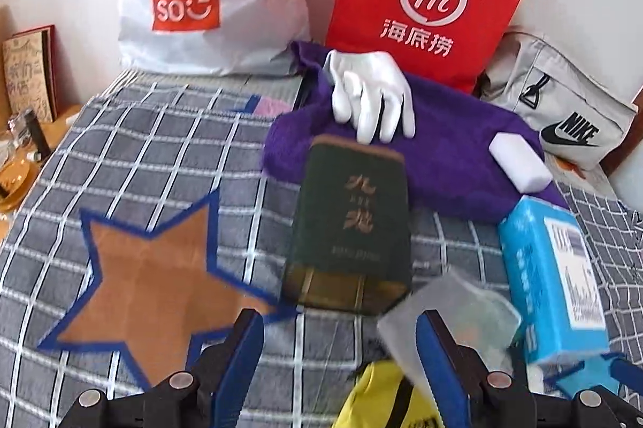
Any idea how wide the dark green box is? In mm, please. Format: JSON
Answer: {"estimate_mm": 78}
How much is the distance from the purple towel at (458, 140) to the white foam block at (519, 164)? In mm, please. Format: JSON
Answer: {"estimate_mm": 86}
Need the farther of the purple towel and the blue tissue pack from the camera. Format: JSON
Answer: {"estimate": "purple towel"}
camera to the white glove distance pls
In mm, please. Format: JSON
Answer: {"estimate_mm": 333}
